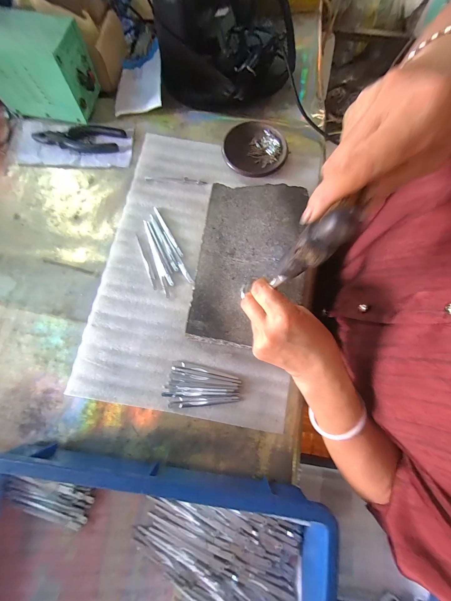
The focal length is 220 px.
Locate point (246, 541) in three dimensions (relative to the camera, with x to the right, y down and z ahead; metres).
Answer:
(0.026, 0.296, 0.276)

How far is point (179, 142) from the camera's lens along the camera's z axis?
1.368ft

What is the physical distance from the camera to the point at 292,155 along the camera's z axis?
40.9 centimetres

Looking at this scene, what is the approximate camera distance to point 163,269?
1.204 feet

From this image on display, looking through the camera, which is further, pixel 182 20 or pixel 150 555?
pixel 182 20

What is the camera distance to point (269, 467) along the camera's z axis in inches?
12.40

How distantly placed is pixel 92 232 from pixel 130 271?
0.339ft

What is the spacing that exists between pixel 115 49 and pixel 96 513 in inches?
31.50

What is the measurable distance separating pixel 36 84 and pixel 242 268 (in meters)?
0.47

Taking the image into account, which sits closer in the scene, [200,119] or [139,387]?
[139,387]

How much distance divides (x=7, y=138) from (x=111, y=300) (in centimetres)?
39.8

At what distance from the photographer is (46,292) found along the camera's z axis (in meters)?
0.37

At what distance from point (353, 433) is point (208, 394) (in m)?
0.18

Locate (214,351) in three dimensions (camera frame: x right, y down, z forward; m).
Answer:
(-0.017, 0.079, 0.344)

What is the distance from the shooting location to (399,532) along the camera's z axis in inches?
8.57

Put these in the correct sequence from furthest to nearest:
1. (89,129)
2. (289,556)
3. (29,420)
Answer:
(89,129) → (29,420) → (289,556)

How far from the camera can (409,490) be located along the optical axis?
0.736 feet

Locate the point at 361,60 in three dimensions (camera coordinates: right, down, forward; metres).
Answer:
(0.639, -1.132, 1.055)

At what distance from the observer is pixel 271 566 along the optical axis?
0.28 meters

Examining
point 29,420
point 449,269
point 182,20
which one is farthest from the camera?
point 182,20

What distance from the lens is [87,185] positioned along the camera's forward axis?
1.330 ft

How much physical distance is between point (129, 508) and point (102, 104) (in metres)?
0.71

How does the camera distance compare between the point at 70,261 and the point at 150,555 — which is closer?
the point at 150,555
